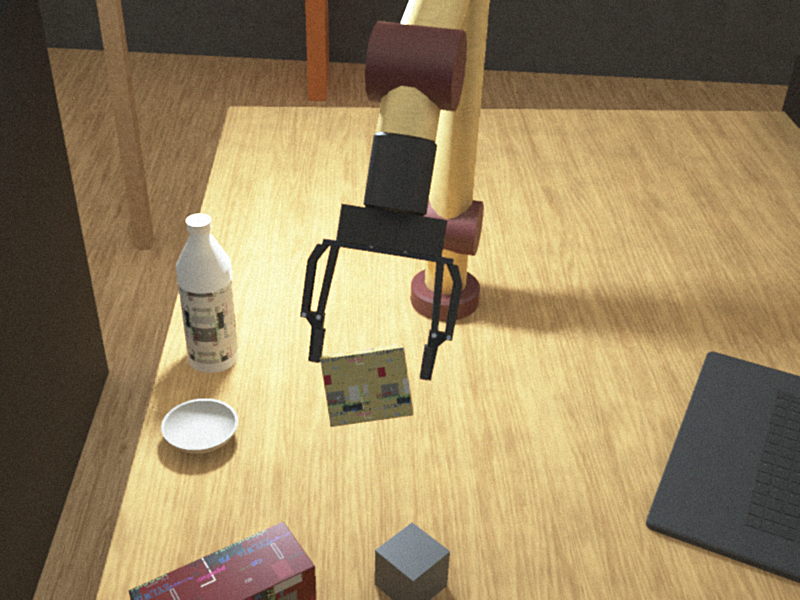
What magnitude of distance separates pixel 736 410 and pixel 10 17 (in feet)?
4.600

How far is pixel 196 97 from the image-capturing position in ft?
12.596

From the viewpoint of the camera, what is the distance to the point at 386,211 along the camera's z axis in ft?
3.106

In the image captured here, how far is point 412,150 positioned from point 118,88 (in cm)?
189.6

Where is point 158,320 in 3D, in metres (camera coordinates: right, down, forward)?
(-0.656, 0.056, 2.607)

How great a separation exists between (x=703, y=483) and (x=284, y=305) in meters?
0.642

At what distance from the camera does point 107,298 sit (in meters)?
2.685

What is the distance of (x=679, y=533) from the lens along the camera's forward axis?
3.510ft

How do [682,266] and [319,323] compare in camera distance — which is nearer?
[319,323]

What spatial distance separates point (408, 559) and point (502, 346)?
454 millimetres

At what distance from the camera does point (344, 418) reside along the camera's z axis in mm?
965

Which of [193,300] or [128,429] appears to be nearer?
[193,300]

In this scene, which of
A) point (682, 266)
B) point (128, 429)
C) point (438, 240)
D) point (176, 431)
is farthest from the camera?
point (128, 429)

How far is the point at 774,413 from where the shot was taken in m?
1.238

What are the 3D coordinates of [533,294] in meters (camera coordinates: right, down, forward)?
(0.204, -0.008, 1.469)

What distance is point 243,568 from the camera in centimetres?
90.4

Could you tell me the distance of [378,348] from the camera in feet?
3.202
